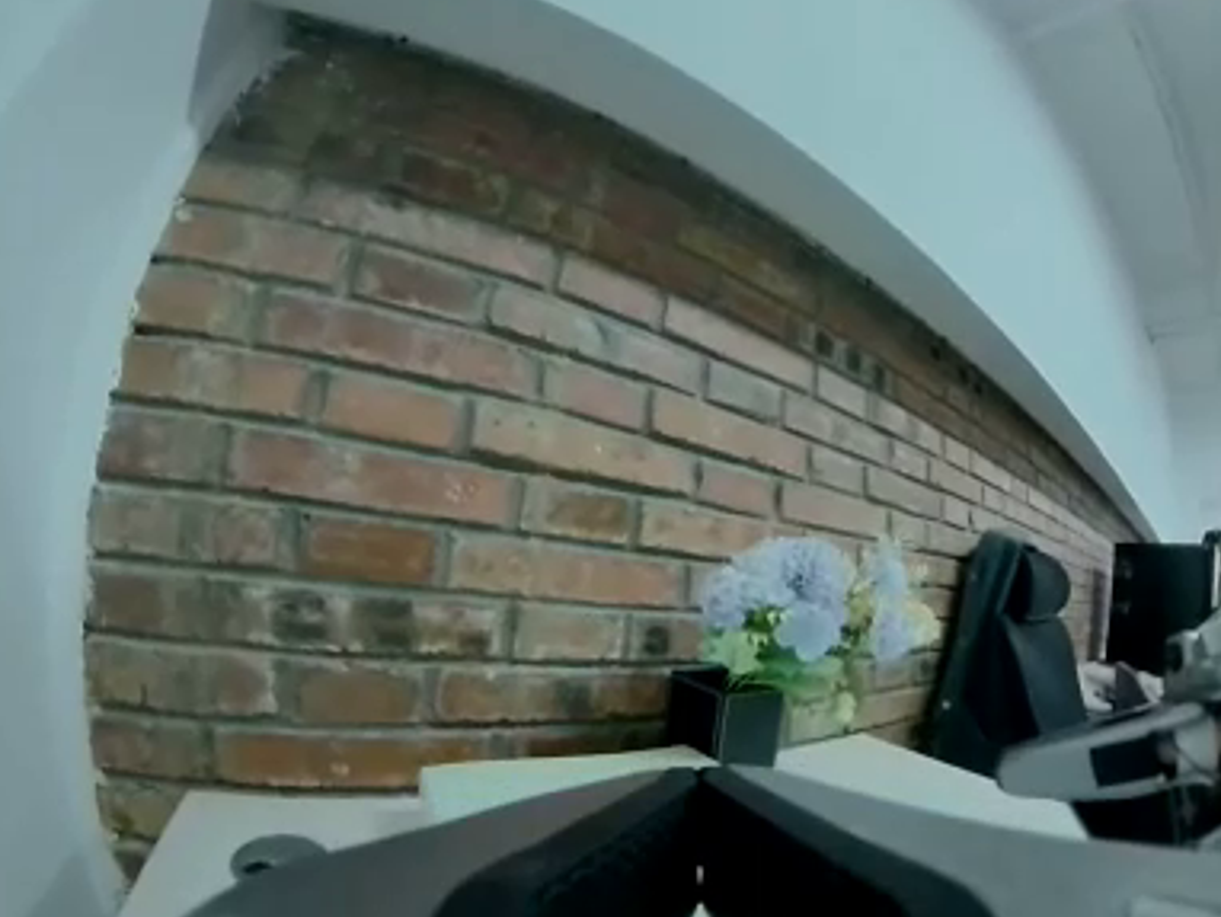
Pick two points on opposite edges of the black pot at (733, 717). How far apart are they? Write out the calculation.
Actual size ≈ 12.1 cm
Edges: (666, 696), (780, 738)
Apparent size = √((780 − 666)² + (738 − 696)²) = 121 px
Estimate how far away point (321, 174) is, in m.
0.302
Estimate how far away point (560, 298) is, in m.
0.432
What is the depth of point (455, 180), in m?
0.367
